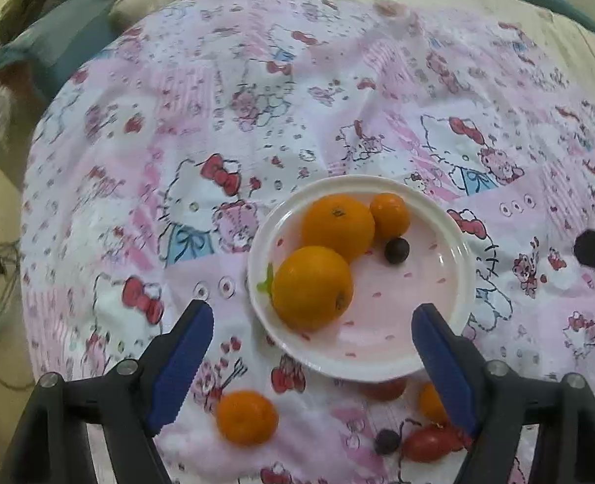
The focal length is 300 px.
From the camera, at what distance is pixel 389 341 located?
0.235m

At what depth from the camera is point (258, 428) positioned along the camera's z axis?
180mm

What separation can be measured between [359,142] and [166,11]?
47.9cm

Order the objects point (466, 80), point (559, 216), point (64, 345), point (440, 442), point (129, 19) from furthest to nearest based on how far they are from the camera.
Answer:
1. point (129, 19)
2. point (466, 80)
3. point (559, 216)
4. point (64, 345)
5. point (440, 442)

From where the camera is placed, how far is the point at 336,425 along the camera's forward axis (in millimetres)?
204

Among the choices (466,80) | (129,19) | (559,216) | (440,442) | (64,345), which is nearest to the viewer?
(440,442)

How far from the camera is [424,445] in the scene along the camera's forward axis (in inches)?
6.96

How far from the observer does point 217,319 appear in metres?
0.237

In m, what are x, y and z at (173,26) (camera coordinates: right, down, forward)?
(-0.236, -0.393, 0.423)

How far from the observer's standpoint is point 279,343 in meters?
0.214

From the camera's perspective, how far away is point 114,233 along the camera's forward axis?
0.855 ft

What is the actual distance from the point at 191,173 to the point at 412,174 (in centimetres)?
24.5

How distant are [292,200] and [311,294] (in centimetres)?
11.1

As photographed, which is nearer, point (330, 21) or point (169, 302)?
point (169, 302)

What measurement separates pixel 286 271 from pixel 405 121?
0.922ft

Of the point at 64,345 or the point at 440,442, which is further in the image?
the point at 64,345

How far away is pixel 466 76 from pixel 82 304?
2.061ft

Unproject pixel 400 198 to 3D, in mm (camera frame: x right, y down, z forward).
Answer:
(96, -40, 270)

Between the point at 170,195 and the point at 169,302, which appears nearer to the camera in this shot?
the point at 169,302

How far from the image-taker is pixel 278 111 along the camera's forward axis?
0.366m

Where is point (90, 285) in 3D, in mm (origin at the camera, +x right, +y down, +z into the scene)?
(-192, 43, 232)

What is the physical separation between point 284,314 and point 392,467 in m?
0.156

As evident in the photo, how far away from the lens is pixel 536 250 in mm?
260
